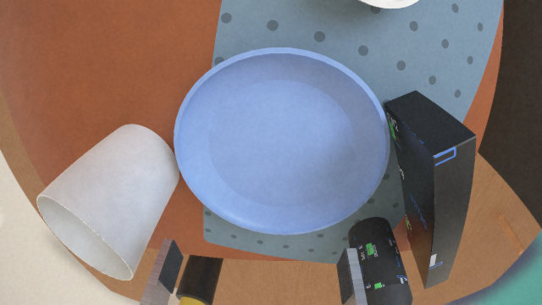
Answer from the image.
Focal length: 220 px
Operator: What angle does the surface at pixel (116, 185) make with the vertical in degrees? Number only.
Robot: 2
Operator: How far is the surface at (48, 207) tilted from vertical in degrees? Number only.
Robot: 2
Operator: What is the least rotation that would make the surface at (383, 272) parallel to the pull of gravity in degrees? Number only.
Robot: 0
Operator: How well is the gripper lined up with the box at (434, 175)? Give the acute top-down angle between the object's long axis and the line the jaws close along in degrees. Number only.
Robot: 62
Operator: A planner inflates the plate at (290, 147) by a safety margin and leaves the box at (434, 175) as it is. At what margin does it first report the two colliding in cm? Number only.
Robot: 0.6
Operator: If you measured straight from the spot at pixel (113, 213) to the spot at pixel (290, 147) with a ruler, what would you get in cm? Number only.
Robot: 15.6
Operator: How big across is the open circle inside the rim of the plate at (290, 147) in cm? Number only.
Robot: 18.5
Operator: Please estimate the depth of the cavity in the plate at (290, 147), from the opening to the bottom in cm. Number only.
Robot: 1.8
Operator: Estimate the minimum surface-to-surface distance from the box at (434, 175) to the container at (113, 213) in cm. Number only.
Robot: 20.5
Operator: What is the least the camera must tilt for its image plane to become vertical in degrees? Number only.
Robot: 58
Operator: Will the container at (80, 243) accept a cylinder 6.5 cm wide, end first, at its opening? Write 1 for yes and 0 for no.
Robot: 1
